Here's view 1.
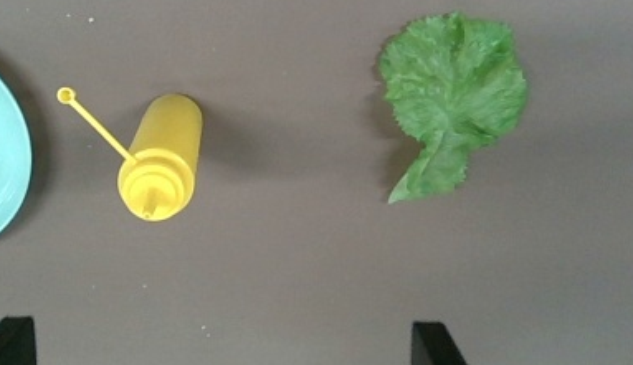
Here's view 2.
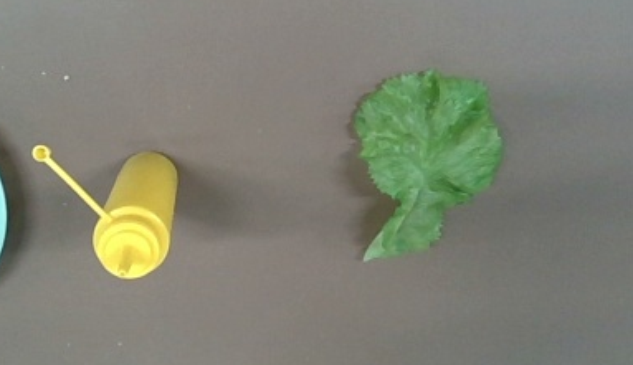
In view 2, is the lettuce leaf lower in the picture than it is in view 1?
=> Yes
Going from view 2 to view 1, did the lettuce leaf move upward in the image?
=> Yes
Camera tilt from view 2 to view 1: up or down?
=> Down
